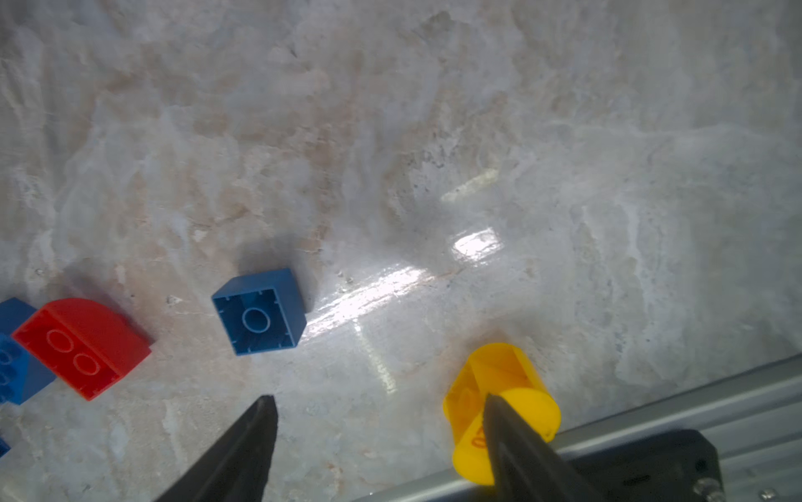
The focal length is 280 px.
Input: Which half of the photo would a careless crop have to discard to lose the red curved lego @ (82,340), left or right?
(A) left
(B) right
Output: (A)
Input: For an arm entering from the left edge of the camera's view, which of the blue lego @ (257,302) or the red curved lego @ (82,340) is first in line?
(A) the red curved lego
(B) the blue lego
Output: (A)
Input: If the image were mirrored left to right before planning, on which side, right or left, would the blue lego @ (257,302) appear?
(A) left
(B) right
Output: (B)
